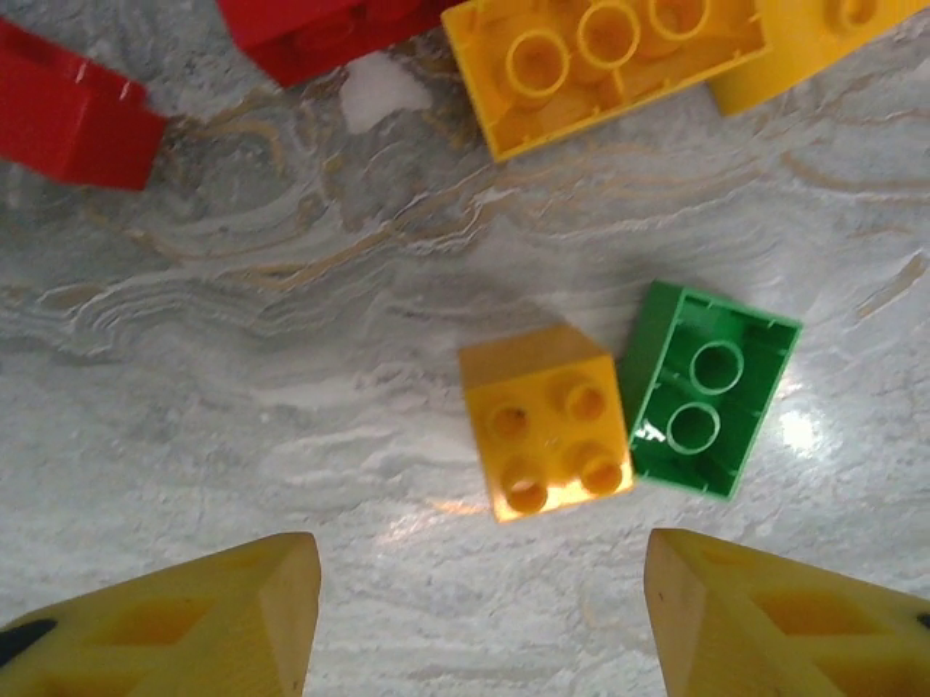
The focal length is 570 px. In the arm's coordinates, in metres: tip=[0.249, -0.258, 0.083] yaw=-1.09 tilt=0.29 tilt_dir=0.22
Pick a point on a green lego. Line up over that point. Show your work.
Green lego: pixel (705, 359)
Going straight down, the gripper lands at: (462, 434)
Offset right in the picture ≈ 0.061 m
Offset up in the picture ≈ 0.022 m
Picture right, in the arm's axes = (cos(yaw), sin(yaw)) = (cos(-1.09), sin(-1.09)) = (0.462, -0.887)
Picture up, in the arm's axes = (-sin(yaw), cos(yaw)) = (0.887, 0.462)
Move = offset right · picture right + offset up · picture up = 0.061 · (0.462, -0.887) + 0.022 · (0.887, 0.462) = (0.048, -0.044) m
Goal = tip + move = (0.249, -0.258) + (0.048, -0.044) = (0.297, -0.302) m
Length of the move = √(0.048² + (-0.044)²) = 0.065 m
Already lined up (within 0.02 m)? 0.065 ≥ 0.02, so no
